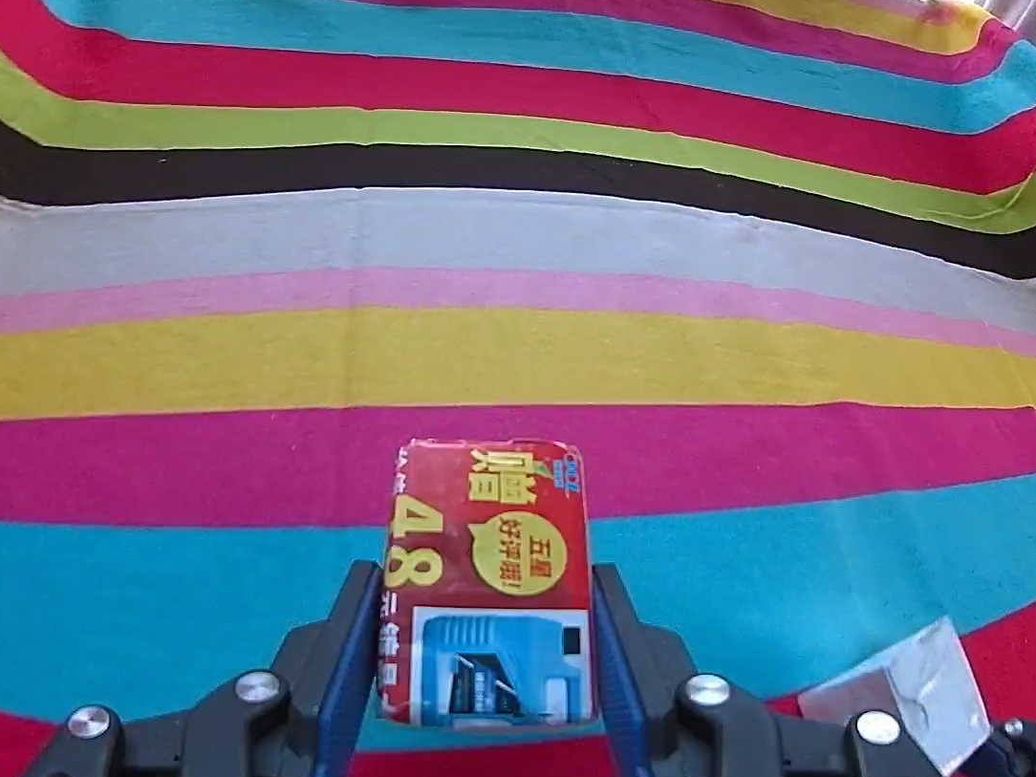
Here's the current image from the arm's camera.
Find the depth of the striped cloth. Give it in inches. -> 9.3
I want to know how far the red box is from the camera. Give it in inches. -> 4.0
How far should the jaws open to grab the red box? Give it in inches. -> 1.5
